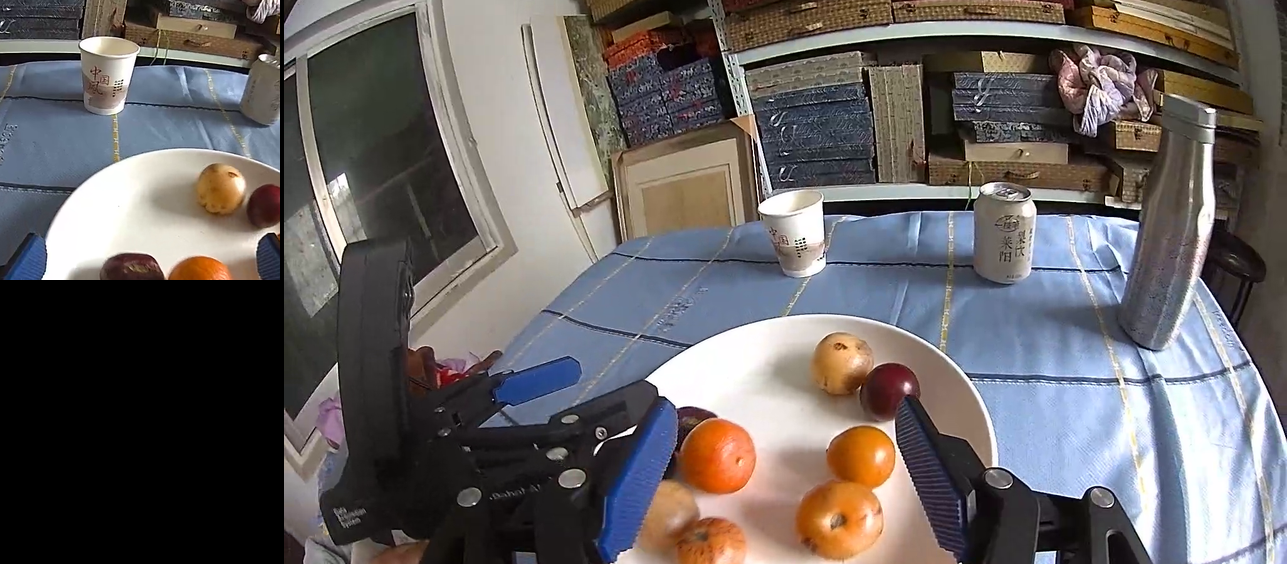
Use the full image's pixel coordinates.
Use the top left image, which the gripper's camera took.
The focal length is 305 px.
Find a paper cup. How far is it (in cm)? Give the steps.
Pixel: (107, 81)
Opposite edges: (81, 75), (132, 75)
Apparent size = 132 - 81 = 51 px
Physical size ≈ 6.1 cm
Depth = focal length × physical size / apparent size = 305 × 6.1 / 51 = 36.5 cm
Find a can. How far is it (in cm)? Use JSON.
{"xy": [267, 89], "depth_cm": 38.7}
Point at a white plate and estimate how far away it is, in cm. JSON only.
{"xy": [135, 207], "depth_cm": 25.0}
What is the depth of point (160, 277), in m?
0.18
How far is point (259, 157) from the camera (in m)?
0.36
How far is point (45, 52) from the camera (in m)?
1.15
